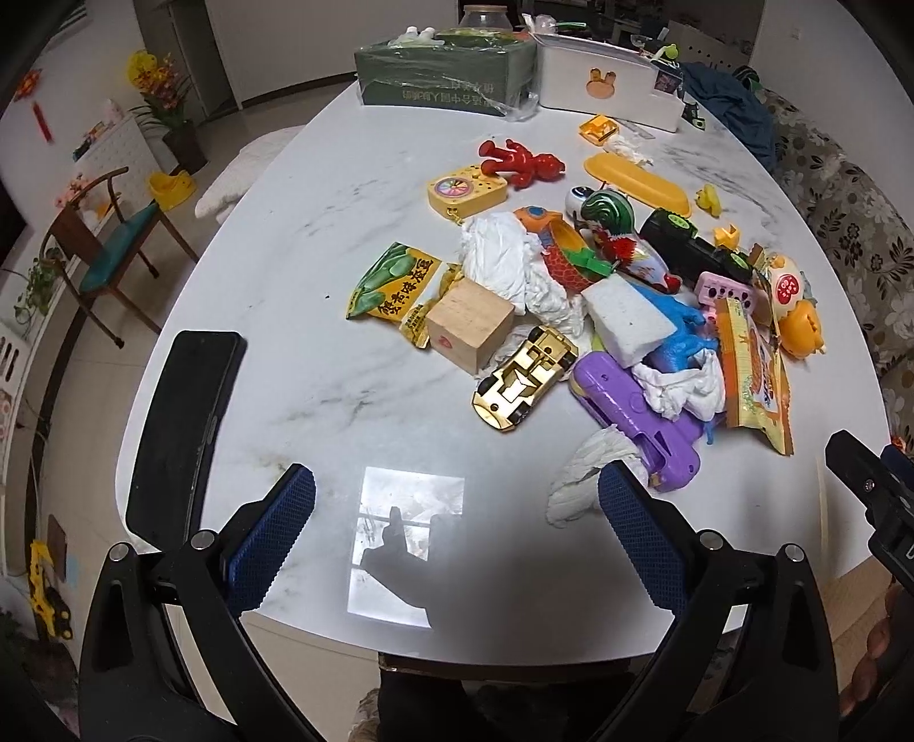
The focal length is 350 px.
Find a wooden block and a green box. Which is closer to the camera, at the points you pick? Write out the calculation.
Wooden block: pixel (468, 326), depth ≈ 17.9 cm
Green box: pixel (480, 71), depth ≈ 31.3 cm
Comparison: 17.9 < 31.3
Closer: wooden block
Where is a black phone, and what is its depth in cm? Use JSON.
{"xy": [192, 395], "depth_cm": 19.2}
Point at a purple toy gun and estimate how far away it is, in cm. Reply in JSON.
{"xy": [604, 387], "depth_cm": 17.2}
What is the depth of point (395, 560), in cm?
15.7
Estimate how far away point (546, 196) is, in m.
0.28
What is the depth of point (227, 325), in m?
0.23
